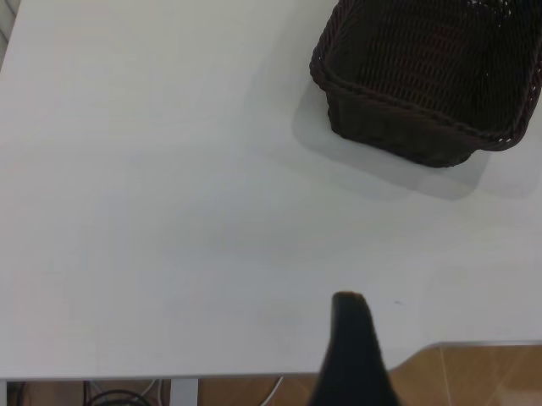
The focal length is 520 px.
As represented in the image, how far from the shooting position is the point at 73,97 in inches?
22.16

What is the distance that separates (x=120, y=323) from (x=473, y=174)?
372 millimetres

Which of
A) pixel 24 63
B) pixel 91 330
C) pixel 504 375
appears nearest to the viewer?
pixel 91 330

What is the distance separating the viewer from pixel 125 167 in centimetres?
52.6

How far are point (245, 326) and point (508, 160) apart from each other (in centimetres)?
31.9

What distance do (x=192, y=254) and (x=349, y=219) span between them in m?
0.155

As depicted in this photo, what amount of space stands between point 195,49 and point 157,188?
0.604 ft

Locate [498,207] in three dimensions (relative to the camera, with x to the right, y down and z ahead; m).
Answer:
(0.219, -0.002, 0.516)

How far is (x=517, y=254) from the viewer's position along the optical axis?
495 mm

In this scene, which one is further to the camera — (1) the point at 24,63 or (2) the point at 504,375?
(2) the point at 504,375

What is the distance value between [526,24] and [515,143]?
0.165 m

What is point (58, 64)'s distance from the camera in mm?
583

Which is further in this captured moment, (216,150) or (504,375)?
(504,375)

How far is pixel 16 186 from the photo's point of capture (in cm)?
51.3

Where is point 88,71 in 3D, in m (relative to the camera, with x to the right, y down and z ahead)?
(-0.208, -0.153, 0.580)

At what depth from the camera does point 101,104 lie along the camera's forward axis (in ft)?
1.836

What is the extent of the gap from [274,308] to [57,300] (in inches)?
7.60

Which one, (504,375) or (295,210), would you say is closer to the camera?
(295,210)

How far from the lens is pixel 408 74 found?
568 millimetres

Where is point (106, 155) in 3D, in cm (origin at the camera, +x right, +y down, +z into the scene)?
(-17.4, -5.5, 53.2)

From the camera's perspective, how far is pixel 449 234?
1.645 ft

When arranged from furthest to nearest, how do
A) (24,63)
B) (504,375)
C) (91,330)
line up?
(504,375) → (24,63) → (91,330)

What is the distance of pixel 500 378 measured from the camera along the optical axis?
1108 mm
